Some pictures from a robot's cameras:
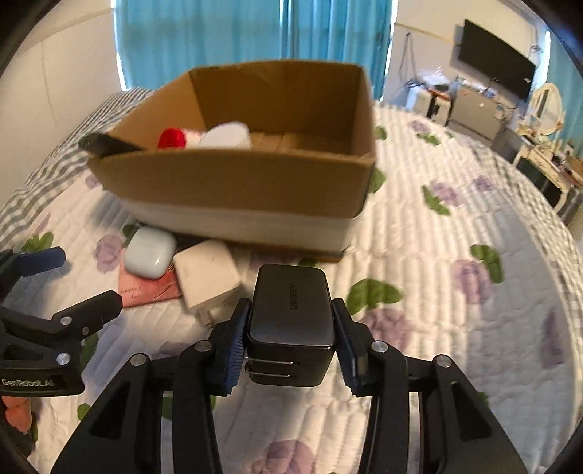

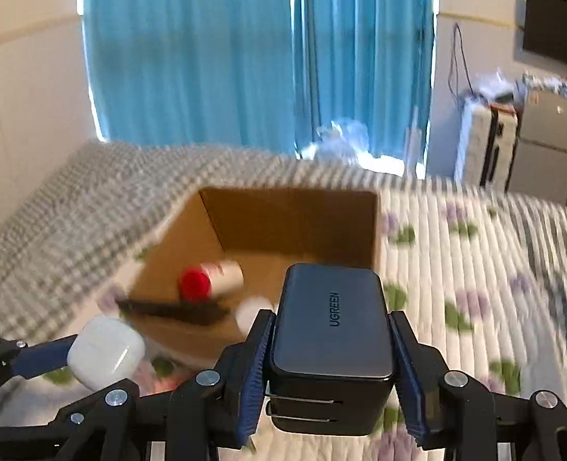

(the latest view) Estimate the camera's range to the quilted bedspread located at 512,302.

around 0.278m

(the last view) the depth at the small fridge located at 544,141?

around 1.169m

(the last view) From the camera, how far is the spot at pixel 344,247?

around 0.379m

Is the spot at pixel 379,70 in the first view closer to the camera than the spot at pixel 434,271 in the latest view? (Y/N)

N

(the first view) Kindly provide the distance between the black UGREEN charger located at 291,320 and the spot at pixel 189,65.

around 1.362m

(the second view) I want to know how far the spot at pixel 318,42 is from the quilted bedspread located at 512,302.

around 2.124m

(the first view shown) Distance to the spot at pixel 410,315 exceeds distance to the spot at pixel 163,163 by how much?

around 0.036m

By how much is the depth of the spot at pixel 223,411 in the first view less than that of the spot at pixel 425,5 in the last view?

1.347m

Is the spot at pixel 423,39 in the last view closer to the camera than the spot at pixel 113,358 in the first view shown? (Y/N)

N

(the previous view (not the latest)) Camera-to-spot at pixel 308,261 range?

around 0.187m

